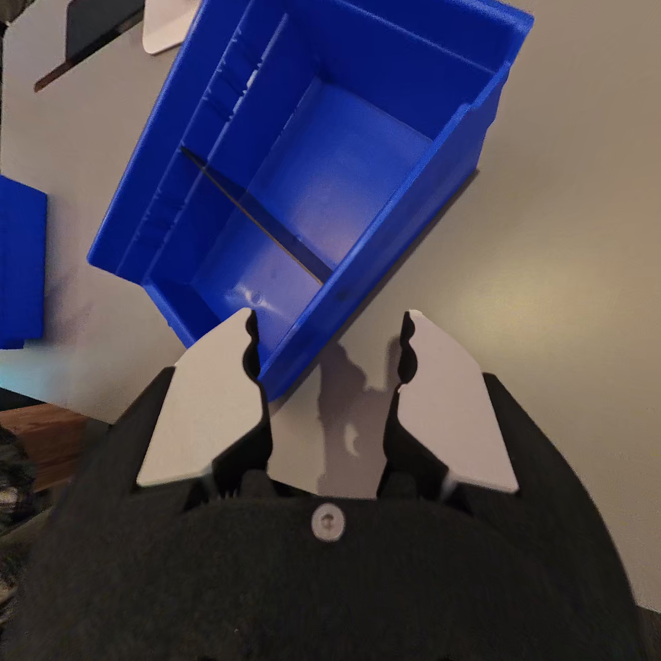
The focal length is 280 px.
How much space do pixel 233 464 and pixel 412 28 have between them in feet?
0.743

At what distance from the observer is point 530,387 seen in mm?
197

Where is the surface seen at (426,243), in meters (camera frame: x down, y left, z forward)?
(-0.071, -0.079, 0.227)

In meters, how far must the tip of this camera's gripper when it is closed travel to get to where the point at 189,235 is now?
0.236

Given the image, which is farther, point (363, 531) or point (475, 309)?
point (475, 309)

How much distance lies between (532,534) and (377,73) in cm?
27.5

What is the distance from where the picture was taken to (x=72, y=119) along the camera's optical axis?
0.469 m

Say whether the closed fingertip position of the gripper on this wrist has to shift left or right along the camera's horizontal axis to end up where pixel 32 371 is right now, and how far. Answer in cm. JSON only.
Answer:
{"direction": "left", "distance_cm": 57.2}

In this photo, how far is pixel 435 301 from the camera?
22.4cm

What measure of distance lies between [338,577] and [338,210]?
10.39 inches

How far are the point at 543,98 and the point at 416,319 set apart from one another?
209 millimetres

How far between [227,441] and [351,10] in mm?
255

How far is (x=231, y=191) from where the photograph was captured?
0.774 ft

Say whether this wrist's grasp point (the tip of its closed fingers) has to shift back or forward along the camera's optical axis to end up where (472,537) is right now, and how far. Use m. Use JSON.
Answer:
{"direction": "back", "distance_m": 0.096}

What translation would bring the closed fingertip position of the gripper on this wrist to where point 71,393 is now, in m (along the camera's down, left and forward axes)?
(0.116, 0.439, 0.327)

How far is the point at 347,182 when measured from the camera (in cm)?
25.5

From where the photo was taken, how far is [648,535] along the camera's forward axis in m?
0.170

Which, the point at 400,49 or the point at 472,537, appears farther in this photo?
the point at 400,49

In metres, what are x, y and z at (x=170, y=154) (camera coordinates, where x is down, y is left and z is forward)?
(-0.152, 0.138, 0.239)

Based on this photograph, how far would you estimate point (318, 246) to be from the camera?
0.882 ft

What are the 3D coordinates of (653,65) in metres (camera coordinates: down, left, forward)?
(-0.162, -0.198, 0.170)

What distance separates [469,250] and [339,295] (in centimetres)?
11.4

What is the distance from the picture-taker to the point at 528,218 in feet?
0.646

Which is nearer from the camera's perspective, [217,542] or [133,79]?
[217,542]

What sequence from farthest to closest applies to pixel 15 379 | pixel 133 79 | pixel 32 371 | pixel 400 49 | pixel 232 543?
pixel 15 379 > pixel 32 371 > pixel 133 79 > pixel 400 49 > pixel 232 543

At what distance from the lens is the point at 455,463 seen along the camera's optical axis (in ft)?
0.207

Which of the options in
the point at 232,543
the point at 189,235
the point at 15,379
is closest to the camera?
the point at 232,543
